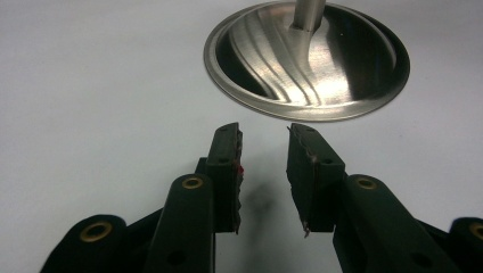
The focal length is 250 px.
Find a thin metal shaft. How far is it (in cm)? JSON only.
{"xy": [309, 19], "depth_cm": 15.7}
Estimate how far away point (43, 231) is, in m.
0.111
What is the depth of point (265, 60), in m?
0.169
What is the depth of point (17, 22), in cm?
22.7
